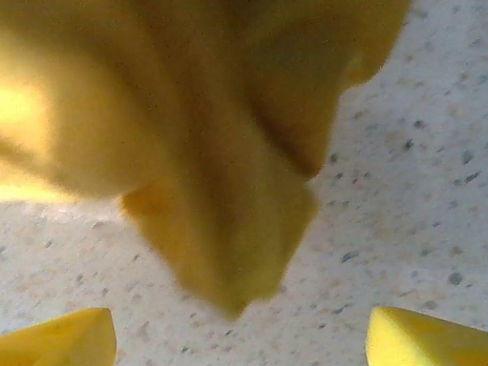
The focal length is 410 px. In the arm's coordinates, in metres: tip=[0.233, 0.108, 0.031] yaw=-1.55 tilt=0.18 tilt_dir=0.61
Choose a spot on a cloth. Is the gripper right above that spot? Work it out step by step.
Cloth: at (162, 65)
Spot straight below the gripper: (246, 285)
Error right in the image ≈ -0.018 m
Error up in the image ≈ 0.057 m
Image right, in the arm's axes = (cos(yaw), sin(yaw)) = (cos(-1.55), sin(-1.55)) = (0.021, -1.000)
Image up, in the arm's axes = (-sin(yaw), cos(yaw)) = (1.000, 0.021)
Move = error right × image right + error up × image up = -0.018 × (0.021, -1.000) + 0.057 × (1.000, 0.021) = (0.057, 0.019) m
Goal = tip + move = (0.233, 0.108) + (0.057, 0.019) = (0.290, 0.127) m
Length of the move = √(0.057² + 0.019²) = 0.060 m
Lined up (within 0.02 m)? 0.060 ≥ 0.02, so no
